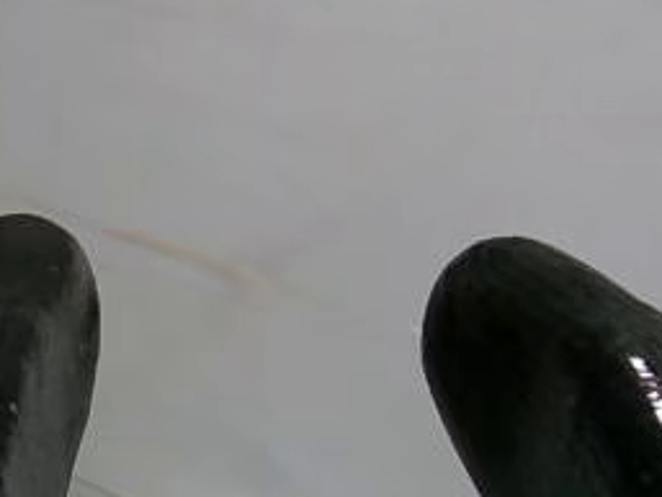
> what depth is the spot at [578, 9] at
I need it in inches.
33.2 inches.
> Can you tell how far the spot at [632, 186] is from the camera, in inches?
17.8 inches.
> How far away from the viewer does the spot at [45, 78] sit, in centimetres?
49.1 centimetres.
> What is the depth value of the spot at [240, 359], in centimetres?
31.3 centimetres.
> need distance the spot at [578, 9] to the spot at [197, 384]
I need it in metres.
0.633 metres.
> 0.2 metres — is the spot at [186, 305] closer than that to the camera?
No.
